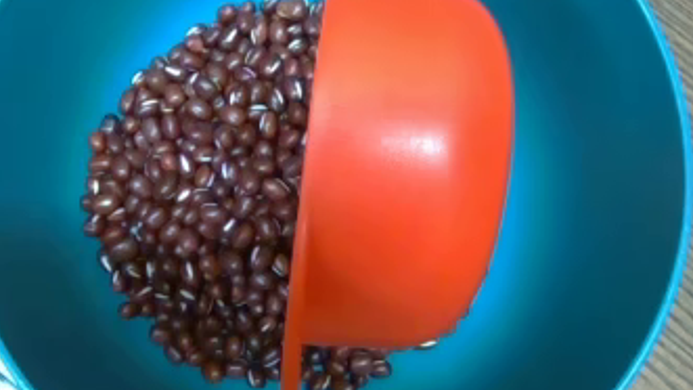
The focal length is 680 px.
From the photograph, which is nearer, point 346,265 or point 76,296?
point 346,265

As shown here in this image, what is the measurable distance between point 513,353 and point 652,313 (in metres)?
0.044

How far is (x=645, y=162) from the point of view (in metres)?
0.168

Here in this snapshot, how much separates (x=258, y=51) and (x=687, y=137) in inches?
4.65

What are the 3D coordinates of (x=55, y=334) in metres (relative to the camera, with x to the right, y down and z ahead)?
(-0.069, 0.033, 0.157)

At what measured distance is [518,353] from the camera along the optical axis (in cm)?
18.6

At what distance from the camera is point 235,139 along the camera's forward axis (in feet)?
0.642

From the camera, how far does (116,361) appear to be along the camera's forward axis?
17.4 cm

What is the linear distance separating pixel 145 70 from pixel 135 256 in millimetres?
57

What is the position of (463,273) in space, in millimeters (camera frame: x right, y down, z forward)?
(19, 13, 113)

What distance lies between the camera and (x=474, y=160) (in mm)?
109

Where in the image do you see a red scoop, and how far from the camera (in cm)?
(409, 168), 10.5 cm

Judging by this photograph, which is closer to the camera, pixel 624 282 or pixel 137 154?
pixel 624 282

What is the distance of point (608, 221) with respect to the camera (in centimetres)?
17.8

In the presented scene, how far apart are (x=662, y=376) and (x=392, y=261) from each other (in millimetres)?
192

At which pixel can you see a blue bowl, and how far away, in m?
(608, 273), 0.172 m

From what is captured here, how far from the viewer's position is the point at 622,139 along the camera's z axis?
0.176 m

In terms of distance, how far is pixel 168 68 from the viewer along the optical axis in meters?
0.203
